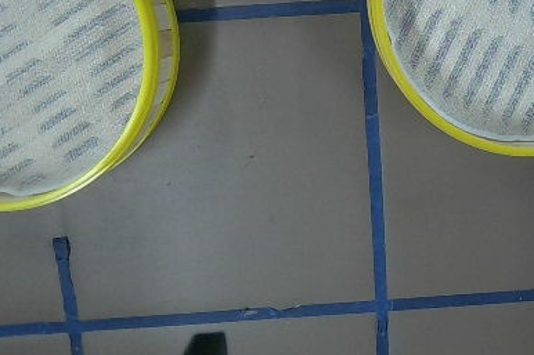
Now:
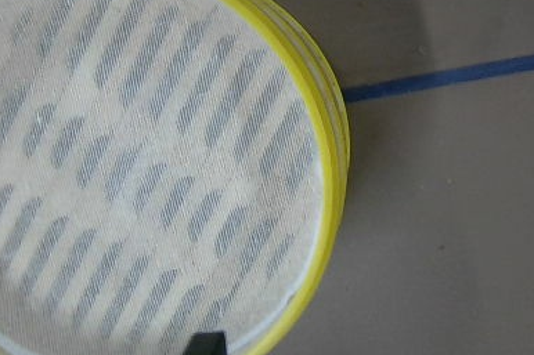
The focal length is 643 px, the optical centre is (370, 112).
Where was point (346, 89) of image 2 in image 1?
[180, 10]
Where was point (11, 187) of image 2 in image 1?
out of view
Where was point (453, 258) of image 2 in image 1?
[260, 167]
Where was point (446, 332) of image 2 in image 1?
[250, 228]
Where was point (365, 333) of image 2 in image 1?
[181, 223]
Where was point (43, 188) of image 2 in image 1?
out of view
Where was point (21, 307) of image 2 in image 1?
out of view
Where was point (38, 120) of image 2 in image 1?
out of view
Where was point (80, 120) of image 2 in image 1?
out of view
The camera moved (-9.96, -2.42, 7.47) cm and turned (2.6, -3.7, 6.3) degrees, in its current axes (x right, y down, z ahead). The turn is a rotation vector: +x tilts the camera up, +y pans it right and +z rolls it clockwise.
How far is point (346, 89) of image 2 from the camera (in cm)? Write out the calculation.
Match in image 1: (180, 10)
Lens distortion: small
With the camera's turn undone = (180, 10) rotated by (-2.6, 3.7, -6.3) degrees = (217, 60)
Disparity in x = 217 - 346 = -129 px
Pixels from centre = 217 - 370 = -153 px
Depth = (focal length × move right - pixels from centre × move ahead) / disparity = (643 × (-9.96) - (-153) × 7.47) / (-129) = (-6404.28 - (-1142.91)) / (-129) = -5261.37 / (-129) = 40.8 cm
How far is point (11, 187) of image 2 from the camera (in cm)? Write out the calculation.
Match in image 1: out of view, so can't triangulate
Estimated depth ≈ 33.0 cm
